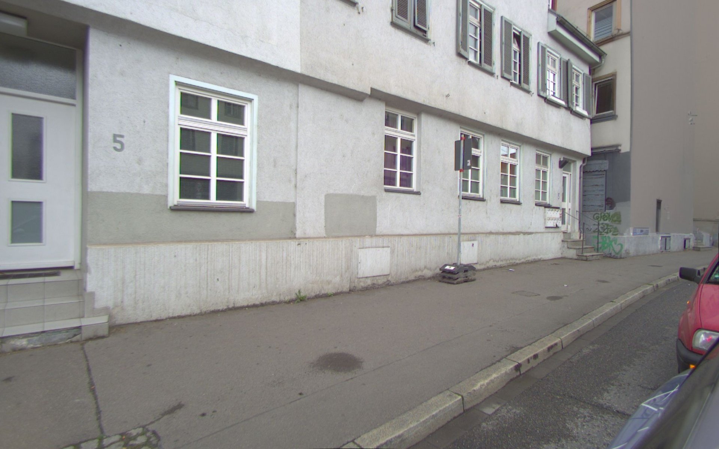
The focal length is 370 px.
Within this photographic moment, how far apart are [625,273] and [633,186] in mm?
5769

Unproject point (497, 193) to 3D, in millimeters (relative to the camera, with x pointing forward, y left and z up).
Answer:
(10001, -3832, 687)

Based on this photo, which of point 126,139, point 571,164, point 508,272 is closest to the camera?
point 126,139

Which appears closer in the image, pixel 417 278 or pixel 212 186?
pixel 212 186

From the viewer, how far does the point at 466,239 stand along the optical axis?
29.1ft

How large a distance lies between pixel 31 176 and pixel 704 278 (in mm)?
8151

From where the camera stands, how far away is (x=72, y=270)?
4.86m

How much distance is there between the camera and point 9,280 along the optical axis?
435 centimetres

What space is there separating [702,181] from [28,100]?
23.1 metres

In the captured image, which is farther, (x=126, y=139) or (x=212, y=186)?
(x=212, y=186)

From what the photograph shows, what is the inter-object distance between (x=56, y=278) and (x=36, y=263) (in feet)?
1.45

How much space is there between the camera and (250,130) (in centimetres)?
564

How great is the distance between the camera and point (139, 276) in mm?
4509

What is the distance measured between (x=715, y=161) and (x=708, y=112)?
2.17 m

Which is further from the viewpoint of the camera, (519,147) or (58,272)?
(519,147)

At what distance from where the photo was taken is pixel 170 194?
4862mm

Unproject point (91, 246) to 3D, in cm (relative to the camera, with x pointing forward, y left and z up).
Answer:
(417, 295, -28)

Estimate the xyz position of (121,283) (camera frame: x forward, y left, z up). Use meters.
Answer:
(4.38, 2.75, -0.72)

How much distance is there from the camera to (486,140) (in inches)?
382

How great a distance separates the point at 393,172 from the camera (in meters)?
7.99

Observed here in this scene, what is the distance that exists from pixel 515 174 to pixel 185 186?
9.09m

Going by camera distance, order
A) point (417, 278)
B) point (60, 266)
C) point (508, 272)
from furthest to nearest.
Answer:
1. point (508, 272)
2. point (417, 278)
3. point (60, 266)

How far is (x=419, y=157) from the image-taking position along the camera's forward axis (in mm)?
8039
